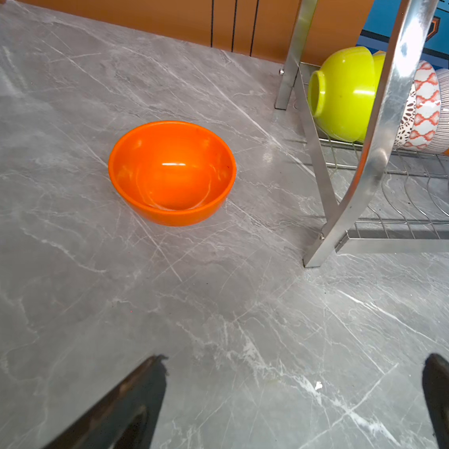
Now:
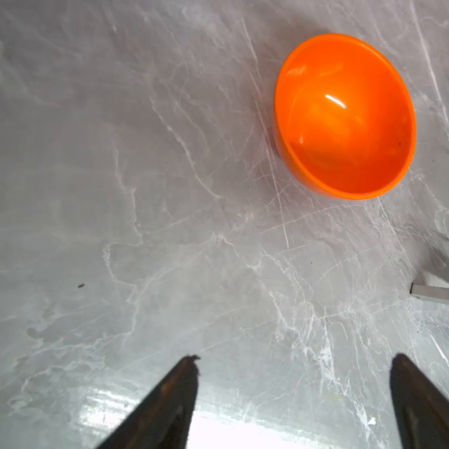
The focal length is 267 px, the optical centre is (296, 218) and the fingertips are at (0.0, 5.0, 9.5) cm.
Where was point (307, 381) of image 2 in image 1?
[240, 380]
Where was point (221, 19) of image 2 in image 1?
[70, 154]
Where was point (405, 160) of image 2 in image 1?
[232, 172]
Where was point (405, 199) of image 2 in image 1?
[270, 205]
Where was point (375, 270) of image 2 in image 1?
[267, 264]
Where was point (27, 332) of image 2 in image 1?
out of view
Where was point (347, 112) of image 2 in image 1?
[185, 166]
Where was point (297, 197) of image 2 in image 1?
[176, 241]
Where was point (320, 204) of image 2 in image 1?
[198, 238]
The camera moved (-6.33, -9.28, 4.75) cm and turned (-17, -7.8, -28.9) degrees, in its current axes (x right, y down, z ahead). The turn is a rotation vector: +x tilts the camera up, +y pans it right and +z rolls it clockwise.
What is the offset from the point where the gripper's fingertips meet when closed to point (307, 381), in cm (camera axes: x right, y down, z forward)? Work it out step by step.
In image 1: (240, 380)
Lens distortion: small
Without the rotation = (240, 380) rotated by (17, 7.8, 28.9) degrees = (236, 254)
Shift in y = 254 − 381 = -127 px
Pixels from centre = 254 − 218 = 36 px
Depth = (focal length × move down − pixels from centre × move ahead) / shift = (267 × (-9.28) − 36 × 4.75) / (-127) = (-2477.76 − 171) / (-127) = -2648.76 / (-127) = 20.9 cm
Right of the camera ≈ 0.8 cm
Down from the camera ≈ 12.0 cm
Offset = (right, down, depth) − fingertips = (0.8, 12.0, 20.9) − (0.0, 5.0, 9.5) = (0.8, 7.0, 11.4) cm
Between the fingers? no
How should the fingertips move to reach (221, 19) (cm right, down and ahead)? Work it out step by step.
In image 1: (70, 154)
Lens distortion: small, but non-square pixels can throw off triangulation
Depth ≈ 22.2 cm
Right of the camera ≈ -6.2 cm
Down from the camera ≈ -15.5 cm
Offset = (right, down, depth) − fingertips = (-6.2, -15.5, 22.2) − (0.0, 5.0, 9.5) = (-6.2, -20.5, 12.7) cm
Between the fingers? no
